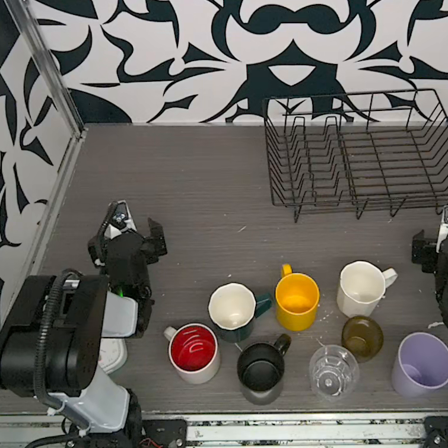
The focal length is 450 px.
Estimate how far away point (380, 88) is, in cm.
118.2
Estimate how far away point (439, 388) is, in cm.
70.3
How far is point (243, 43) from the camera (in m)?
1.086
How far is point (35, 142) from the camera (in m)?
1.091
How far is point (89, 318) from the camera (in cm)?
50.0
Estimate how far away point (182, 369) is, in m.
0.759
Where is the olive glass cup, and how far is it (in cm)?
(363, 337), 85.9 cm
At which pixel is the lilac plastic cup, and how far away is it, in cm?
(426, 364), 79.5 cm
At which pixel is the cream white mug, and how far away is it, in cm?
(362, 285), 88.8 cm
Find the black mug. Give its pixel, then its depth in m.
(261, 367), 0.827 m
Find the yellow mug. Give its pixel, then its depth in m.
(296, 297), 0.902 m
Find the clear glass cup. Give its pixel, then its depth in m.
(334, 369), 0.830 m
